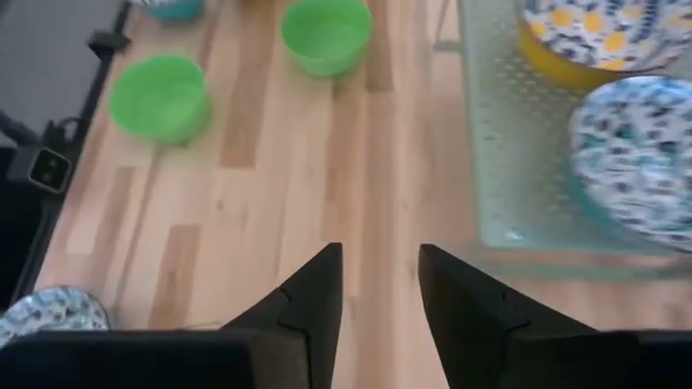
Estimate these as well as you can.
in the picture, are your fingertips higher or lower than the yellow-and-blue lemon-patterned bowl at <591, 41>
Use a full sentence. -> In the picture, the fingertips appear lower than the yellow-and-blue lemon-patterned bowl at <591, 41>.
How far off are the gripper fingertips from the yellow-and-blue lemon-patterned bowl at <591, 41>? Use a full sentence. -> The distance separating the yellow-and-blue lemon-patterned bowl at <591, 41> from the fingertips is 294 mm.
